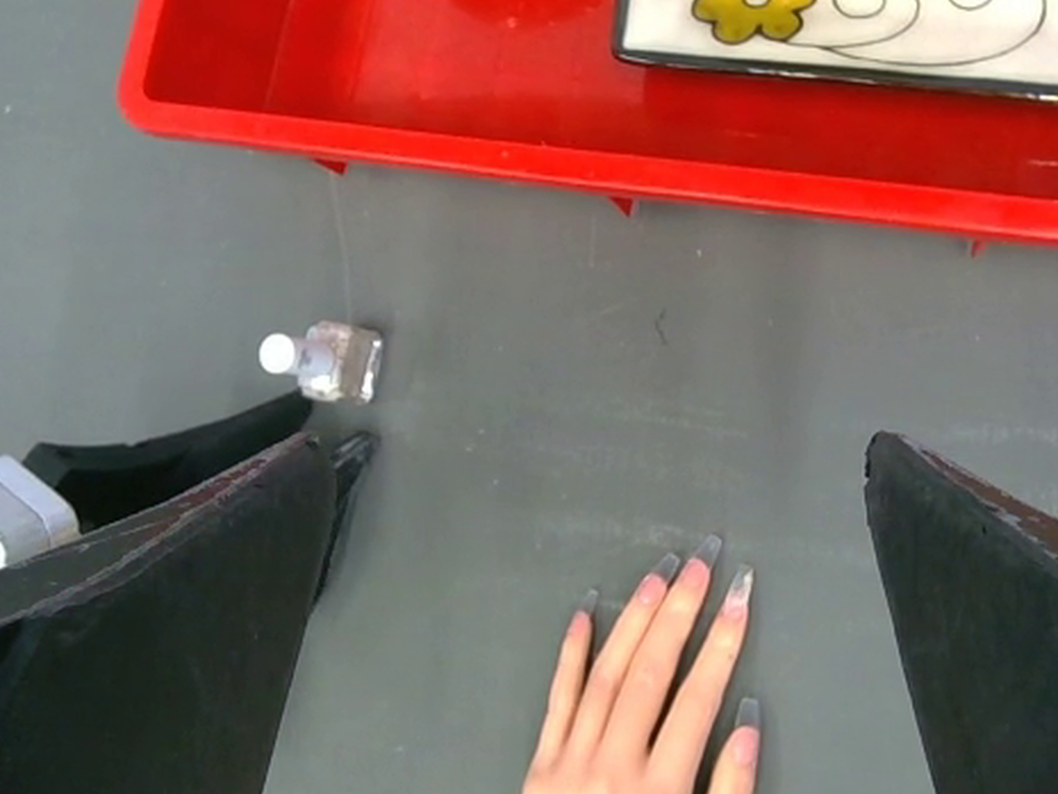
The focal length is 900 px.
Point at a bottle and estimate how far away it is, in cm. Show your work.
Position in the image: (335, 358)
Endpoints: (320, 321), (320, 401)
Size in the image = 401 - 321 = 80 px
True size ~ 3.5 cm
Depth = focal length * true size / size in the image = 900 * 3.5 / 80 = 39.4 cm
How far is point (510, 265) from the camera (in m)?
0.41
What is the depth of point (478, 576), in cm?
39.9
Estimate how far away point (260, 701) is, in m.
0.12
